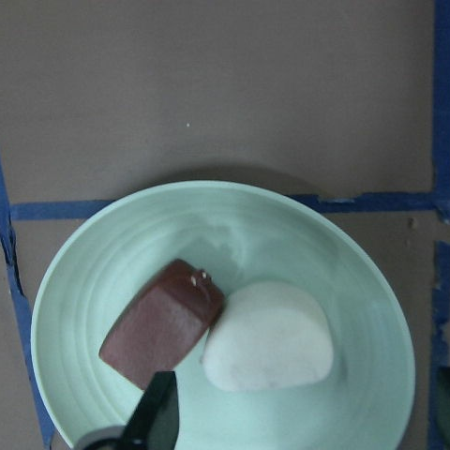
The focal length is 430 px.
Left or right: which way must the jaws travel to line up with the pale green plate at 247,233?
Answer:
Confirmed: left.
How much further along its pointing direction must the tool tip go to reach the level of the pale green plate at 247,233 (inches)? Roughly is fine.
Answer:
Roughly 3 inches.
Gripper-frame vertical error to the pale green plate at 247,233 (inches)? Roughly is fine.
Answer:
It's 2 inches up.
